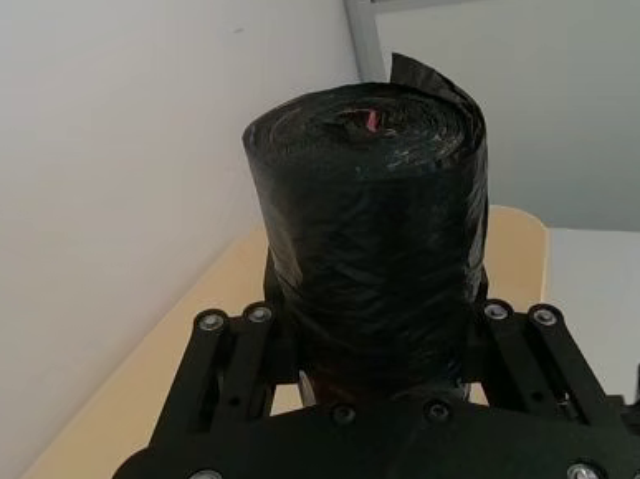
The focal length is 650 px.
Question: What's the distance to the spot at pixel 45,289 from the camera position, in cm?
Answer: ~43.2 cm

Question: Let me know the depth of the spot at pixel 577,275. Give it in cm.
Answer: ~57.4 cm

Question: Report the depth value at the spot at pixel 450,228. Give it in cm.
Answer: ~13.8 cm

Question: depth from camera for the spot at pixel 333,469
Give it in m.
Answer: ~0.119 m

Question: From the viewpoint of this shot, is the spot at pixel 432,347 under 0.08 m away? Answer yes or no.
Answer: no

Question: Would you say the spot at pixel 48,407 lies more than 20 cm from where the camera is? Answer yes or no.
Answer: yes

